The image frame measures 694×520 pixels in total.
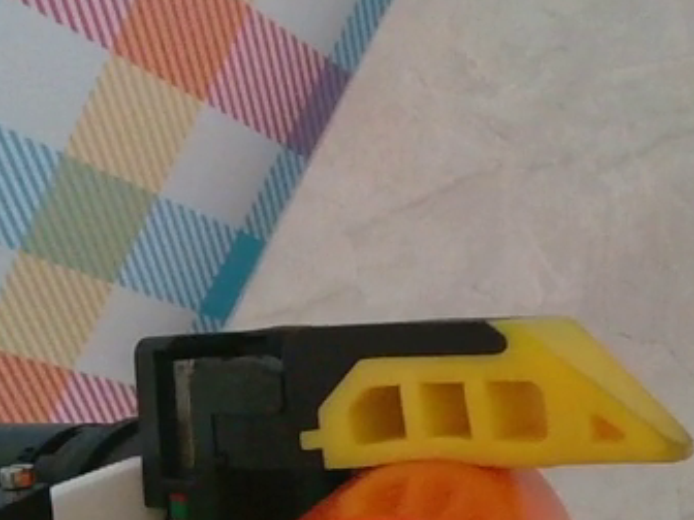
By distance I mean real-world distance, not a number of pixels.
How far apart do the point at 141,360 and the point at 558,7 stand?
453 mm

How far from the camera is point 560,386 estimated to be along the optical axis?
0.440 ft

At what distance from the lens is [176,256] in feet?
2.414

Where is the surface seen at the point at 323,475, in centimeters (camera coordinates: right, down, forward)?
(-0.5, 4.3, 15.9)

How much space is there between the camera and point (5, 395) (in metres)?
0.692

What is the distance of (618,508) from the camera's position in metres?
0.387

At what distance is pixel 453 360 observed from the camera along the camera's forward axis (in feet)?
0.451

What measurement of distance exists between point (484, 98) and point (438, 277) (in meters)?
0.127

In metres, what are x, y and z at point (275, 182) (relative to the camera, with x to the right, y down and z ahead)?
(-0.065, -0.070, 0.764)

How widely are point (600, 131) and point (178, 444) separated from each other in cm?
38.1

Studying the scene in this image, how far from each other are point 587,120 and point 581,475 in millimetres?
210

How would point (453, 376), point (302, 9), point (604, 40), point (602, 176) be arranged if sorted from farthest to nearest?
point (302, 9), point (604, 40), point (602, 176), point (453, 376)

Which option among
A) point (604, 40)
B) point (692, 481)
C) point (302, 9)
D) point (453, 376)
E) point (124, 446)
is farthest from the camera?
point (302, 9)

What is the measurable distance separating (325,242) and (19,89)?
0.830 feet

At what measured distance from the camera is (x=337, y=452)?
0.141m

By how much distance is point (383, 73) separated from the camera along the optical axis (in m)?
0.654

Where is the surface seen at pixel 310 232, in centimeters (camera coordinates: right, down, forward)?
(-2.8, -2.1, 65.5)

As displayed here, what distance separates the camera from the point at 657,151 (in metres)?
0.443

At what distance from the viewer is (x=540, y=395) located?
0.137 m

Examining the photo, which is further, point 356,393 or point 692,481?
point 692,481

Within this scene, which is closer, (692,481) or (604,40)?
(692,481)

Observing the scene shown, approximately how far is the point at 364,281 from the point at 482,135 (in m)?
0.131

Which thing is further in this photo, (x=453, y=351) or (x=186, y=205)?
(x=186, y=205)
